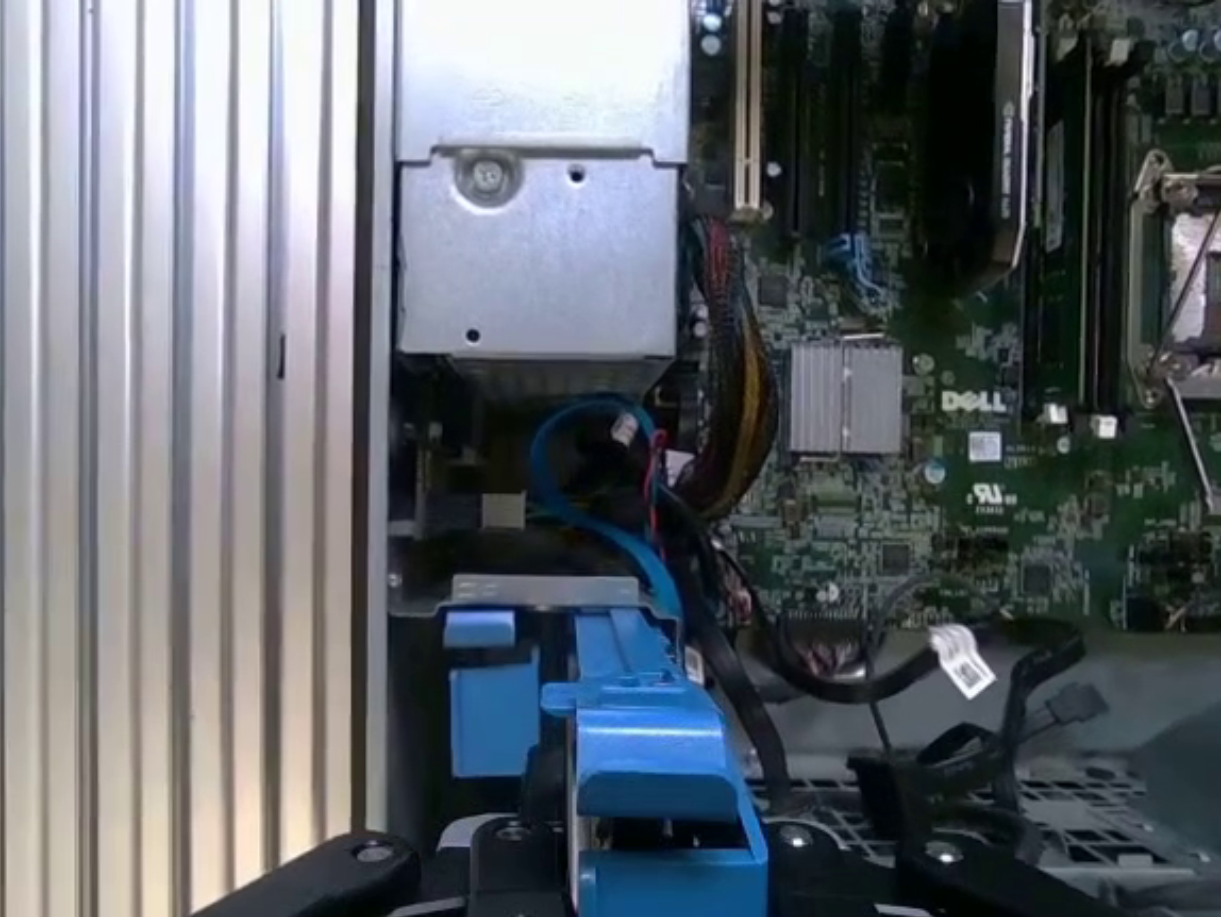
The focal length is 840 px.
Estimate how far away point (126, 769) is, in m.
0.36
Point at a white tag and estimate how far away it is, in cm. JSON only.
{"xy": [949, 639], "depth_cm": 23.2}
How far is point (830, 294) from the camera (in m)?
0.33
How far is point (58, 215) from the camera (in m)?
0.35
